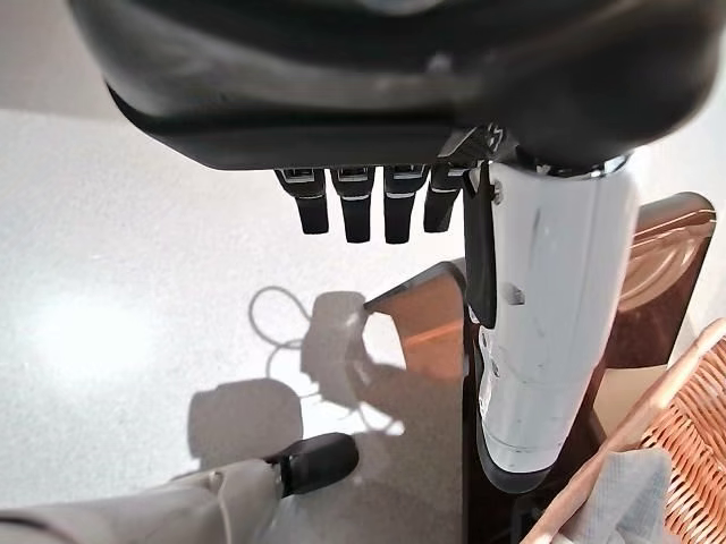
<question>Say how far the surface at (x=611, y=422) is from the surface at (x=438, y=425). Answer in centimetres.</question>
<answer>Approx. 28.0 centimetres.</answer>
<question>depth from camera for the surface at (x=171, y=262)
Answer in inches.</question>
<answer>Approx. 22.6 inches.</answer>
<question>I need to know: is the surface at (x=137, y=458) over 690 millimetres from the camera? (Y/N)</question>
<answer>N.</answer>
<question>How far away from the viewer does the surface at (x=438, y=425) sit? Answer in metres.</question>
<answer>Approx. 0.548 metres.</answer>
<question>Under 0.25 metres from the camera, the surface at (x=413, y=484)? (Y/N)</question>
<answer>N.</answer>
